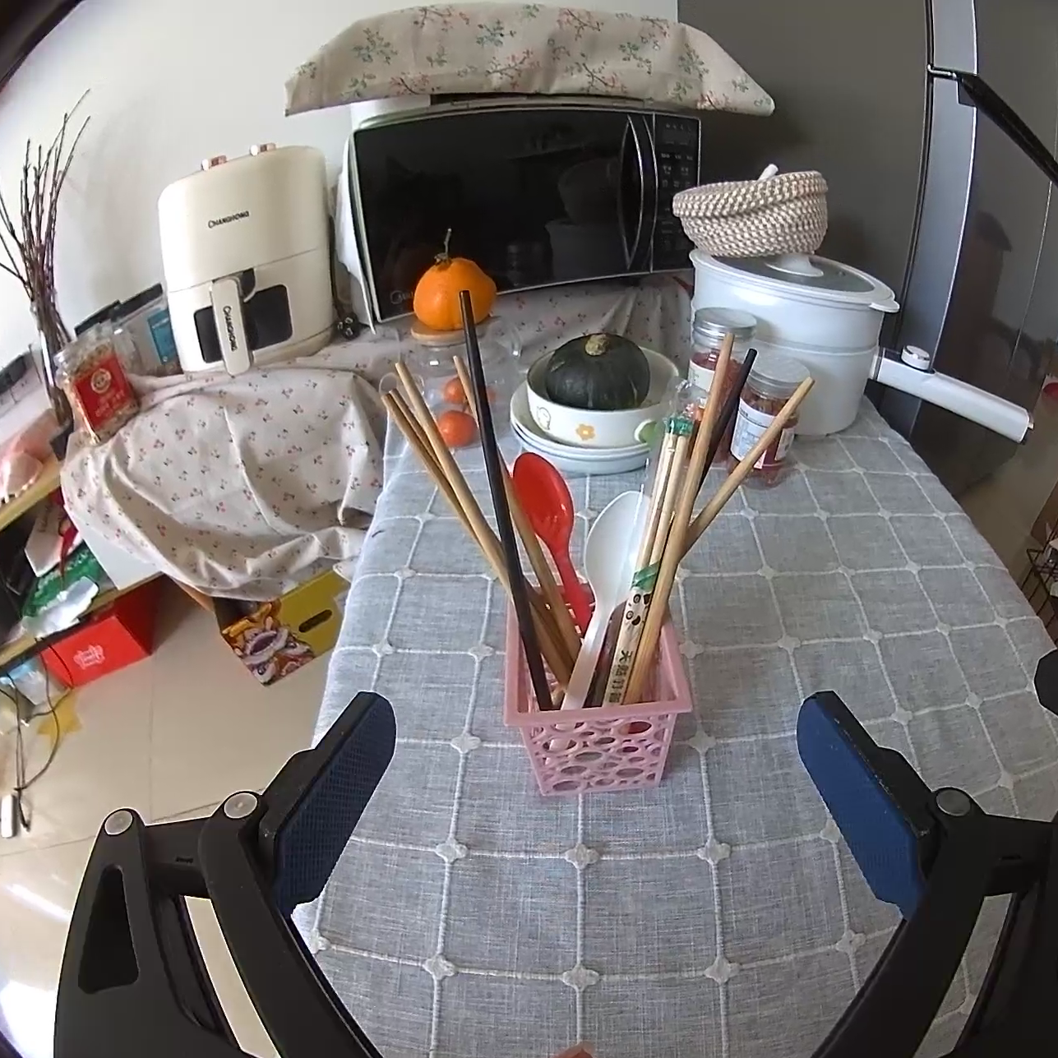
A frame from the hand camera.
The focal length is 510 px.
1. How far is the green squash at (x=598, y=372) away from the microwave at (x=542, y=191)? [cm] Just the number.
29.5
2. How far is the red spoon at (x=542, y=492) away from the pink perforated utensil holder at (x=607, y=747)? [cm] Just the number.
12.6
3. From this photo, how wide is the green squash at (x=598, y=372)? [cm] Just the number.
9.8
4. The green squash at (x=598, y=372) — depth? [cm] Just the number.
43.5
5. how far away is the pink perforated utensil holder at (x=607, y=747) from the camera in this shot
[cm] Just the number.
22.8
